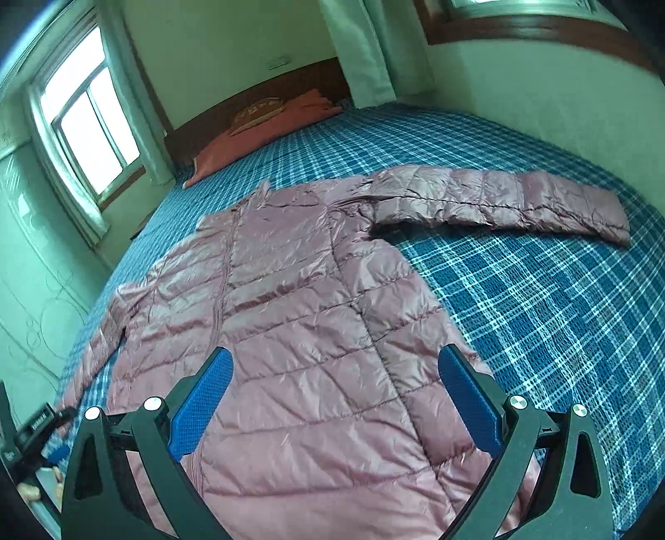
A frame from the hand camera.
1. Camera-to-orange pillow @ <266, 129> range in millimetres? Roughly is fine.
1189
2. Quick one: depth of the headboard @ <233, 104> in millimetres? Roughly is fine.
1362
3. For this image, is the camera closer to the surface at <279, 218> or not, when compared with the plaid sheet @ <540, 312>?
No
